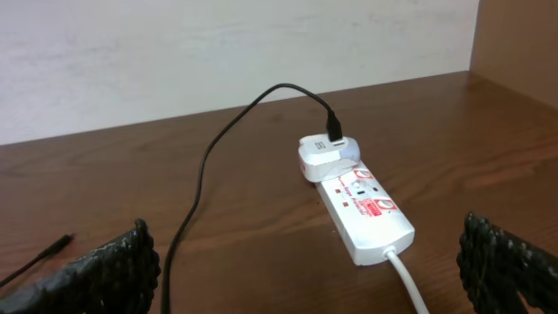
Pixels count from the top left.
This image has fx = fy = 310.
Is the power strip at pixel <375, 227> on the gripper's right or left side? Return JSON.
Answer: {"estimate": "right"}
Distance from the jaw tips to the power strip at pixel <375, 227> along the approach axis in centimetres? Return JSON.
Answer: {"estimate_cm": 15.5}
